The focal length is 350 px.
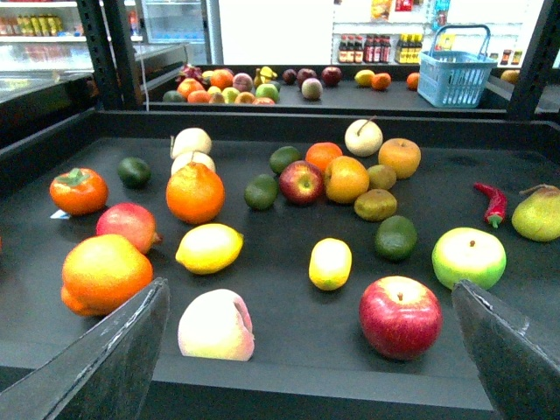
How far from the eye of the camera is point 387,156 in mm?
751

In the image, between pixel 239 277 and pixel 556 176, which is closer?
pixel 239 277

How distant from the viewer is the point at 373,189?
64.9cm

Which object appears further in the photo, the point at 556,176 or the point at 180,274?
the point at 556,176

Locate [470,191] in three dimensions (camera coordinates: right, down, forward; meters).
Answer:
(0.395, -0.048, 0.719)

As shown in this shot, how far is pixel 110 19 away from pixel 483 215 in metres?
1.066

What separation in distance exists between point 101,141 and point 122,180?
311mm

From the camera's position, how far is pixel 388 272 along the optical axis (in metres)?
0.498

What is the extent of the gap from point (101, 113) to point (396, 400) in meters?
0.989

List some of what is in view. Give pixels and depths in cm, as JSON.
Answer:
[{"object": "black shelf tray", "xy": [289, 332], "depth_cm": 40.8}, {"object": "green apple", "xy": [468, 257], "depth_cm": 43.0}, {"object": "red chili", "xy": [494, 201], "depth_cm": 63.3}, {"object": "pale peach", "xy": [216, 326], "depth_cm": 33.5}, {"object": "red apple", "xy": [400, 316], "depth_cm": 33.8}]

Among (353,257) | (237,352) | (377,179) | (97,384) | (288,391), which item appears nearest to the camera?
(97,384)

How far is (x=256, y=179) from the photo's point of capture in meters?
0.658

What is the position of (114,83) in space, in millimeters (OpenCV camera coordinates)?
(-502, -397, 1048)

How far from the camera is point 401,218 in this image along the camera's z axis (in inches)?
21.32

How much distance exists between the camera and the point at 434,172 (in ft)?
2.597

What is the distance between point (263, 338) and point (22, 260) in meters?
0.410

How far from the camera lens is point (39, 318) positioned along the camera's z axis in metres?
0.428

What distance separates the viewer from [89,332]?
7.4 centimetres
